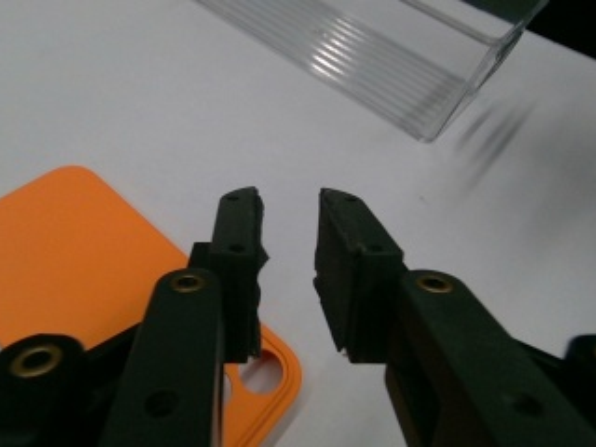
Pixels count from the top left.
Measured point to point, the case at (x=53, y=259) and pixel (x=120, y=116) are 4.2 inches apart.
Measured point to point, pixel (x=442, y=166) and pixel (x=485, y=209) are 1.5 inches apart.
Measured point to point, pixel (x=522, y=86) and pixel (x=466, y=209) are 6.6 inches apart.
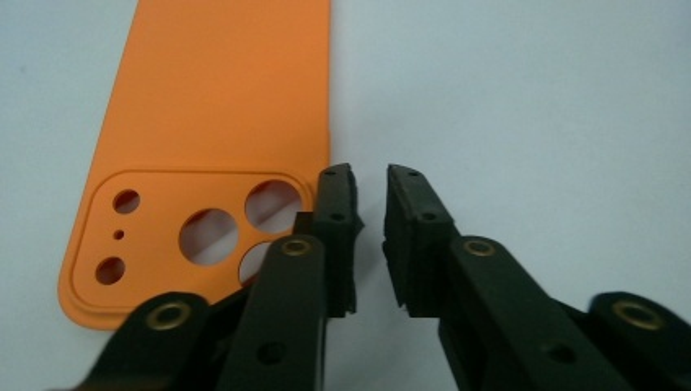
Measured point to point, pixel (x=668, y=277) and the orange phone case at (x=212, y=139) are 6.3 inches apart.
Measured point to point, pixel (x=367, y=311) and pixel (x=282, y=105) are 2.9 inches apart.
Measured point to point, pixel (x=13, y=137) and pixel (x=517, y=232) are 7.1 inches apart.
